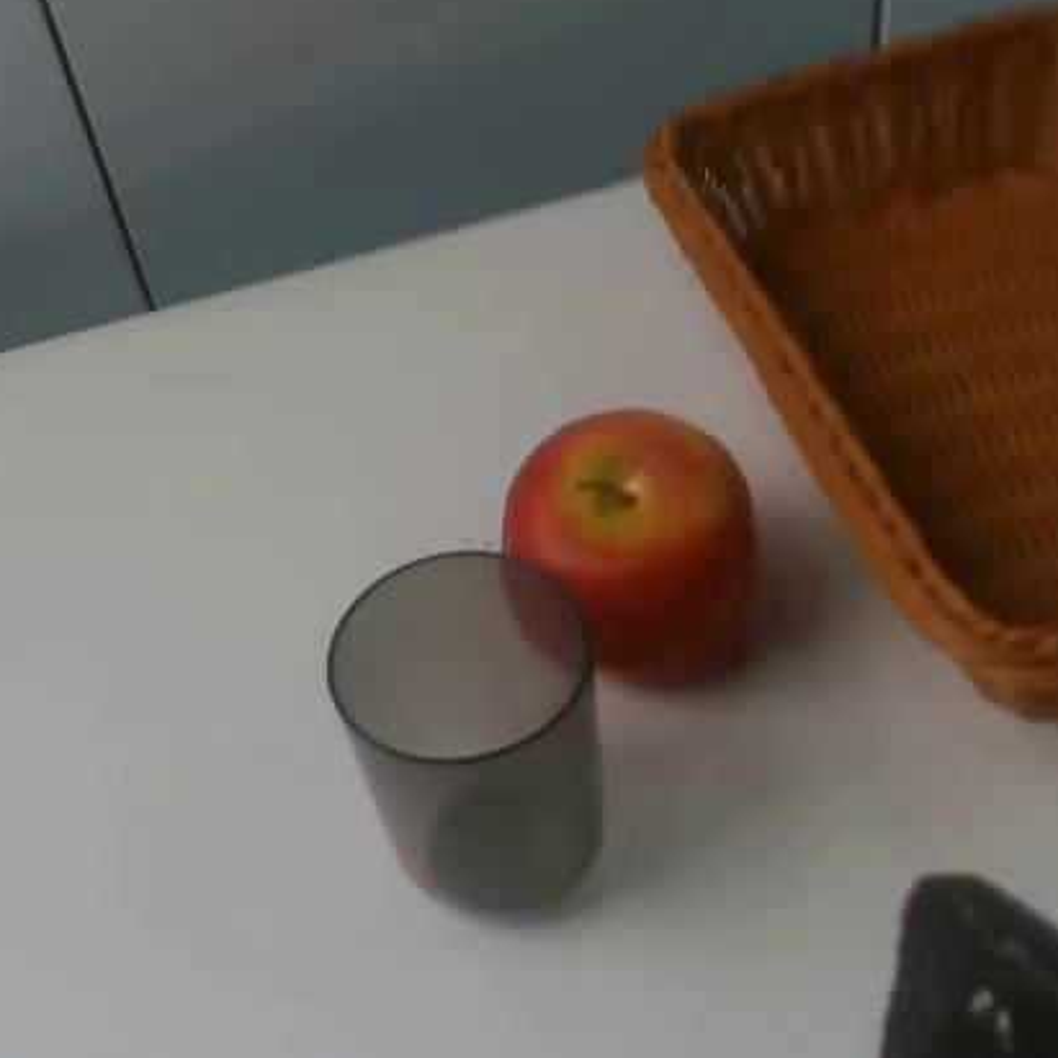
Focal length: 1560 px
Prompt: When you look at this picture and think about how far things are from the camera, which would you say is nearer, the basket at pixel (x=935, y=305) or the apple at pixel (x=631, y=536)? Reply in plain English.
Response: Should be the apple.

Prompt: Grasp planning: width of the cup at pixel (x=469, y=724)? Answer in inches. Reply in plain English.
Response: That'd be about 2.5 inches.

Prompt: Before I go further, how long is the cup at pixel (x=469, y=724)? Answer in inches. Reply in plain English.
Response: 4.2 inches or so.

